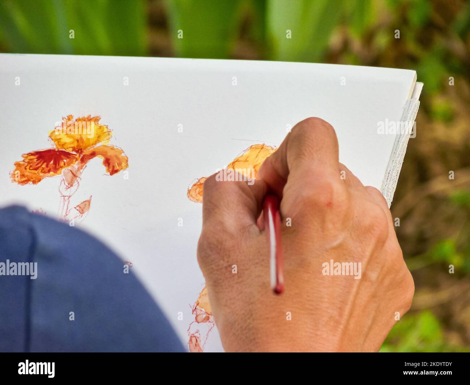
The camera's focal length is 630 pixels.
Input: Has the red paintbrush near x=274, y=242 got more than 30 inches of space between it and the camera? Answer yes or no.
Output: no
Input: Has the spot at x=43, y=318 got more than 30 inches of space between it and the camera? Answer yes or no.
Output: no
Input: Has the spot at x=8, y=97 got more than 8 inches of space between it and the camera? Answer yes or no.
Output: yes
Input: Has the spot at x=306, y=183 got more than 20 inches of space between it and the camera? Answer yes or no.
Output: no
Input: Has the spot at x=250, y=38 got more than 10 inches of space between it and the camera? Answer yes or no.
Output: yes
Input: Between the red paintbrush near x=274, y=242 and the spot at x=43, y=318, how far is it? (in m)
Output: 0.127
